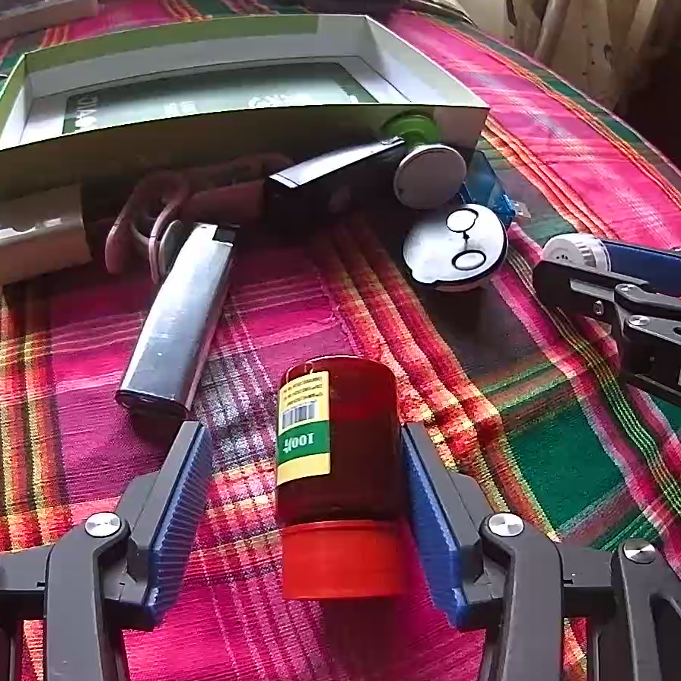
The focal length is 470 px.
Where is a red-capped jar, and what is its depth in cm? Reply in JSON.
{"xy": [340, 485], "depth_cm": 9.5}
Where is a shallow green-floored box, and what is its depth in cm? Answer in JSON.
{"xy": [125, 103], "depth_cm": 24.4}
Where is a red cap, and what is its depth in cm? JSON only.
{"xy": [353, 557], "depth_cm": 8.6}
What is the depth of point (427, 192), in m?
0.196
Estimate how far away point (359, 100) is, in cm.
26.5
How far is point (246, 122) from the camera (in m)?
0.178
